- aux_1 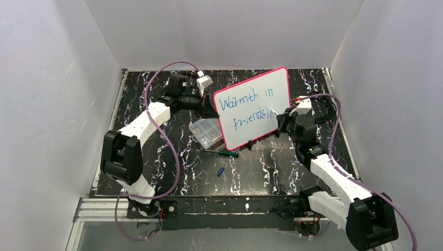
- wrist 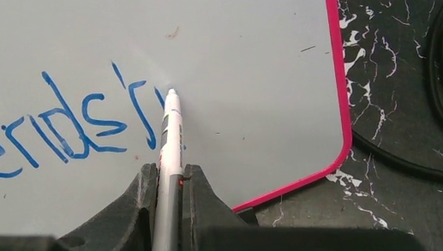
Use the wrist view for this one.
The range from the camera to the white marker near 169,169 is 13.4cm.
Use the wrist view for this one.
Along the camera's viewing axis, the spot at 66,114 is 19.3cm out.
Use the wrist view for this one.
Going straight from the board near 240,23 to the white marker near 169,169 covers 9.1cm.
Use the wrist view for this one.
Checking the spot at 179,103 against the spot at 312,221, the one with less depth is the spot at 179,103.
